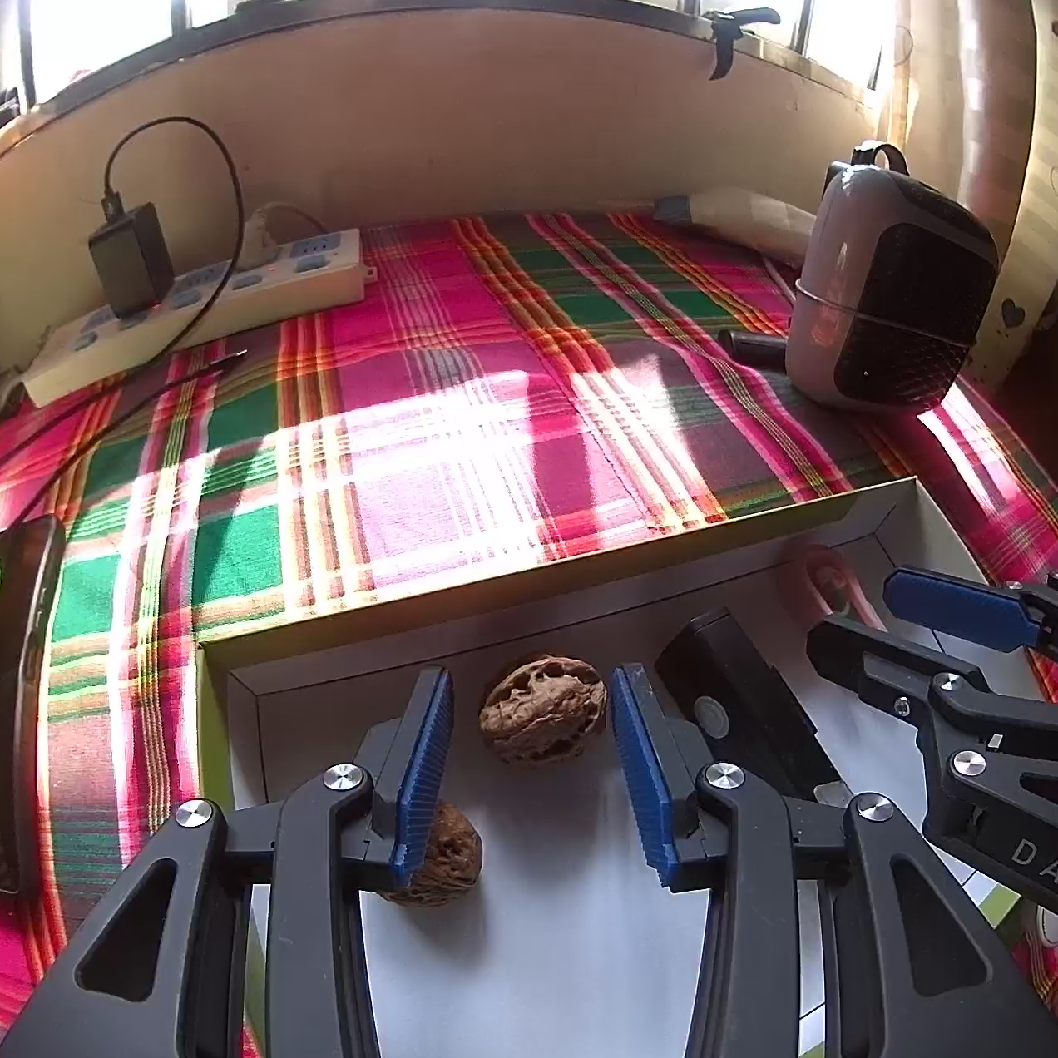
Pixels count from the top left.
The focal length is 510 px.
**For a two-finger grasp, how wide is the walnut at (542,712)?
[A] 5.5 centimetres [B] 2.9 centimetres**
B

